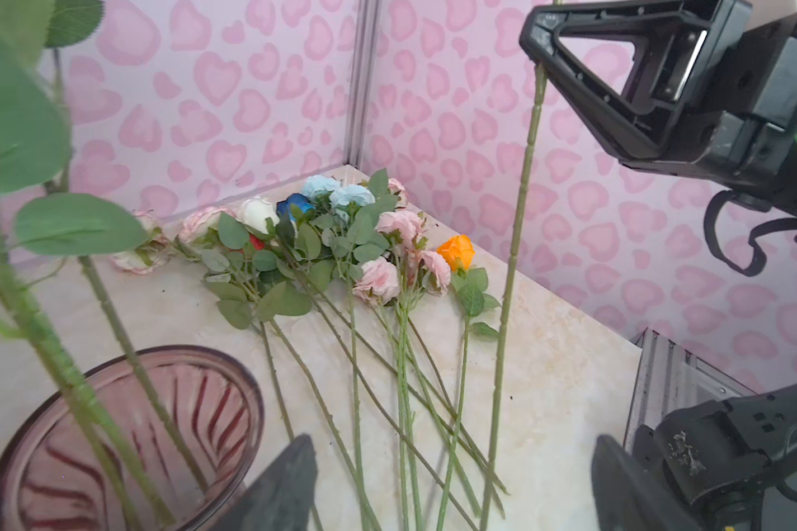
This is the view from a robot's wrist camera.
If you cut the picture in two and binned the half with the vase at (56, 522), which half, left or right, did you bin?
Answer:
left
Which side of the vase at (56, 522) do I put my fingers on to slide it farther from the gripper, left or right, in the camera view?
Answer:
right
